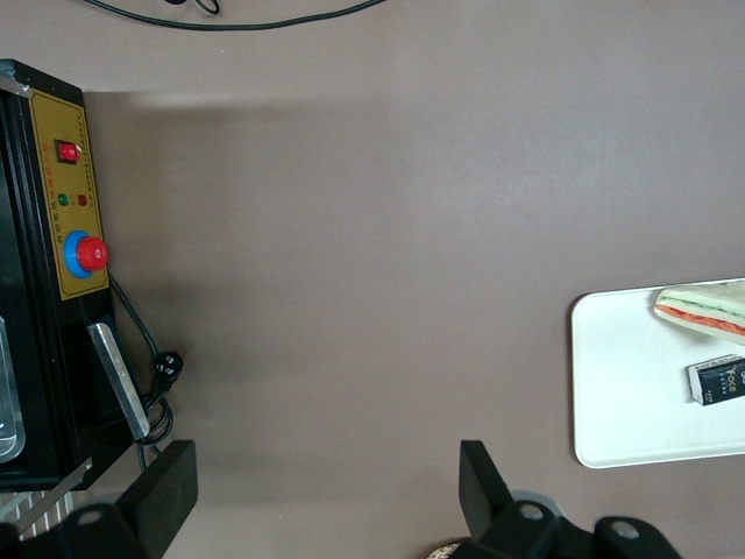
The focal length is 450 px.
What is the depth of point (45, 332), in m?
0.451
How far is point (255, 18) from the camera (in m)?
0.543
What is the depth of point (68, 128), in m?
0.495
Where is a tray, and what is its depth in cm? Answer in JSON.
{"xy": [637, 416], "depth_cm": 63.5}
